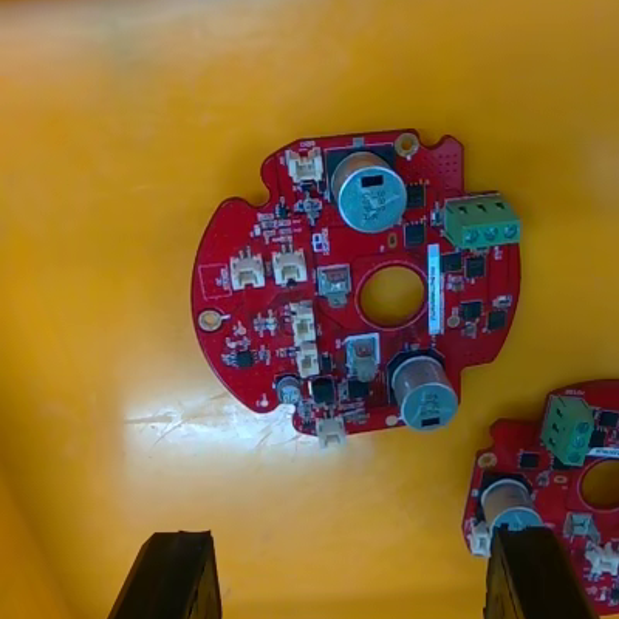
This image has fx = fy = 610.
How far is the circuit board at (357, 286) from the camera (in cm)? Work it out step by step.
Actual size: about 9.0 cm
Endpoints: (193, 302), (519, 272)
Size in the image = sqrt((519 - 193)^2 + (302 - 272)^2) = 327 px
Distance from the camera = focal length * actual size / size in the image = 610 * 9.0 / 327 = 16.8 cm
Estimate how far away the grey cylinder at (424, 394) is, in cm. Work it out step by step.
Actual size: about 2.0 cm
Endpoints: (410, 359), (437, 427)
Size in the image = sqrt((437 - 410)^2 + (427 - 359)^2) = 73 px
Distance from the camera = focal length * actual size / size in the image = 610 * 2.0 / 73 = 16.7 cm
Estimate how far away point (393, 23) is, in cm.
14.6
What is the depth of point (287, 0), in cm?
14.4
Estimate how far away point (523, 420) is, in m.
0.195
